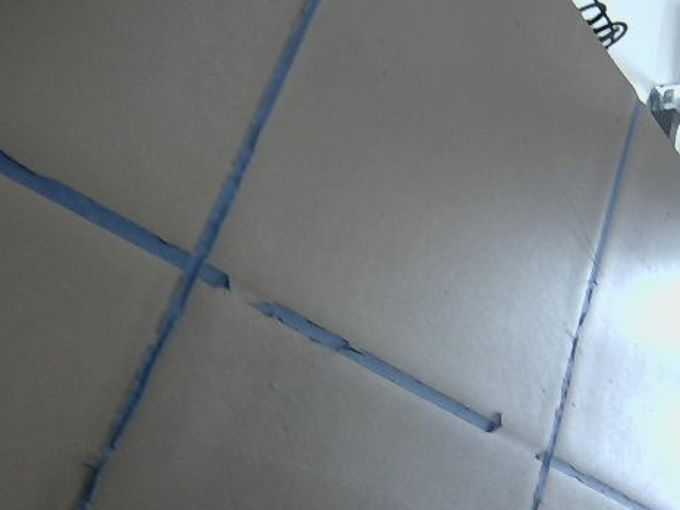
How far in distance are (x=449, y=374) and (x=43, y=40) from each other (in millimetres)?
355

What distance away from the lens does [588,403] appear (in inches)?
26.22

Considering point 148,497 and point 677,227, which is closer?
point 148,497

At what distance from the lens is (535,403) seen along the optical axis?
60.1 cm

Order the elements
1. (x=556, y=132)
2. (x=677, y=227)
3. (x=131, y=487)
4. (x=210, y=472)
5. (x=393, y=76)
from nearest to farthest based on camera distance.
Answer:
(x=131, y=487), (x=210, y=472), (x=393, y=76), (x=556, y=132), (x=677, y=227)

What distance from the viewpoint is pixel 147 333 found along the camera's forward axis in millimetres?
352

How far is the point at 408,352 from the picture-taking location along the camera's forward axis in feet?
1.603

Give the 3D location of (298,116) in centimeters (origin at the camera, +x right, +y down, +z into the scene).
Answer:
(-2.6, -8.6, 42.1)

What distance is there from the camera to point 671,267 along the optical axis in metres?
0.805

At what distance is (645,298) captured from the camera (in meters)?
0.755

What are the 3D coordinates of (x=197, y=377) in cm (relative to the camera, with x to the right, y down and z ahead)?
(-7.8, 6.7, 37.1)

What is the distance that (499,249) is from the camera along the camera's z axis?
22.27 inches

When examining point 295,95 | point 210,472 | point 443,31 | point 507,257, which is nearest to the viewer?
point 210,472

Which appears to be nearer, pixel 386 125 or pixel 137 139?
pixel 137 139

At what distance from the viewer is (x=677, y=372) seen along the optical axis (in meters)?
0.814

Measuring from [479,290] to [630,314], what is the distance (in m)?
0.273

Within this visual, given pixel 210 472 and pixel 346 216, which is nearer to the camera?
pixel 210 472

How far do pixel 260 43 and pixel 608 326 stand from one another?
1.568ft

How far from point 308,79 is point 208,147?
3.45 inches

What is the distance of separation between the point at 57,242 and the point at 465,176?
320mm

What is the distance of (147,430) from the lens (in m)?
0.352

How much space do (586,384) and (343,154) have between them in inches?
14.78

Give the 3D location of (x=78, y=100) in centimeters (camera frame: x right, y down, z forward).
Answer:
(-12.6, -7.5, 32.9)
